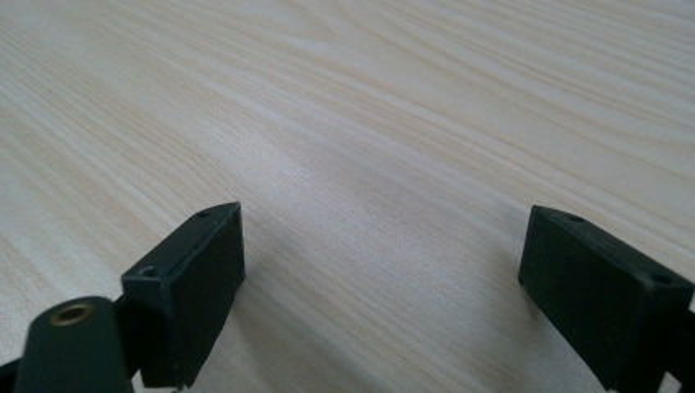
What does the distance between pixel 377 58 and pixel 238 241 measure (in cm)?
10.0

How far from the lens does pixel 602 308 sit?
0.211ft

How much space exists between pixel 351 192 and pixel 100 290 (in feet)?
0.26

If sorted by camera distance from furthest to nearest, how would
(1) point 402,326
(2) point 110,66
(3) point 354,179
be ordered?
(2) point 110,66, (3) point 354,179, (1) point 402,326

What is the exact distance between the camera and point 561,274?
7.4 cm

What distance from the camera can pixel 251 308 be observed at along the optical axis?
9.9cm

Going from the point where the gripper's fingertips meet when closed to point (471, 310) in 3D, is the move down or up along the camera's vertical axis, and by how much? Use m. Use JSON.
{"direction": "down", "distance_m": 0.025}

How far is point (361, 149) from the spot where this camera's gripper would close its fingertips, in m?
0.03

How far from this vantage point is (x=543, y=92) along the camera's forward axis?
13.8 cm

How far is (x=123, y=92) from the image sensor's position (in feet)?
0.45

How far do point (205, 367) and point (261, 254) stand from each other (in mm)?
33

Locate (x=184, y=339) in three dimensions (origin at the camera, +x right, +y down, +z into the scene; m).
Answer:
(-0.028, 0.025, 0.062)

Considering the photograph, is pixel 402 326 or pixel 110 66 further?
pixel 110 66

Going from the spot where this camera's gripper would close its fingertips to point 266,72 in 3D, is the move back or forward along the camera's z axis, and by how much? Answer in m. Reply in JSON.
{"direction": "forward", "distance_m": 0.031}

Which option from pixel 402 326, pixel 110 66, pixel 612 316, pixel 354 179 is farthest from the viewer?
pixel 110 66

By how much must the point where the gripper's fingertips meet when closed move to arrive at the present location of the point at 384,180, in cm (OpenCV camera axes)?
(0.4, -1.2, 0.7)

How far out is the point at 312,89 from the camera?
0.14m

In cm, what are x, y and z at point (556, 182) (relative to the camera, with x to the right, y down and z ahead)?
(7.0, -0.5, 11.9)

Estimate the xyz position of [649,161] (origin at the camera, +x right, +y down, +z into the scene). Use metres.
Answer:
(0.105, -0.012, 0.123)

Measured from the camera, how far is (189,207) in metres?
0.11

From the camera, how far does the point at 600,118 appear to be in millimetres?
132

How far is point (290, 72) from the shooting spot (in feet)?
0.47

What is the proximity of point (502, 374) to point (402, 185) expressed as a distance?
60 mm

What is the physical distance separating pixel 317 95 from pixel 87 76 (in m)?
0.09

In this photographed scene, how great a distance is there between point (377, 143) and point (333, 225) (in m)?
0.04

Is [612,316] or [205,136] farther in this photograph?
[205,136]
